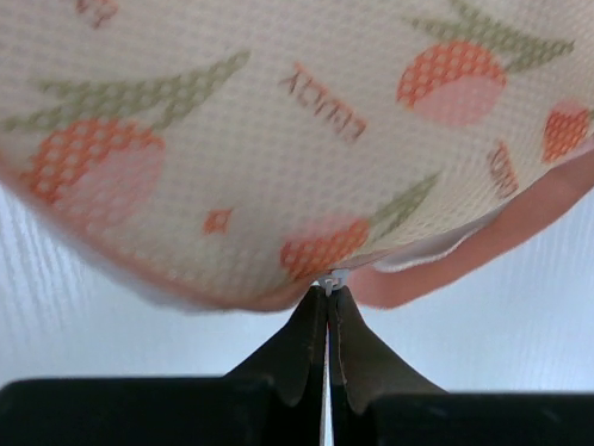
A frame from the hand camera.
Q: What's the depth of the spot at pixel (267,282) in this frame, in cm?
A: 14 centimeters
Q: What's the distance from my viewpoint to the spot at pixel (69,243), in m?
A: 0.17 meters
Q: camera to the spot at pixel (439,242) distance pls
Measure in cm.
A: 18 centimeters
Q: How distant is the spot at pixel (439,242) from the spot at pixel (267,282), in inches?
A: 3 inches
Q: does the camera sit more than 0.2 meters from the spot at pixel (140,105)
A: nope
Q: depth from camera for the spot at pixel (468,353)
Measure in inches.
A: 8 inches
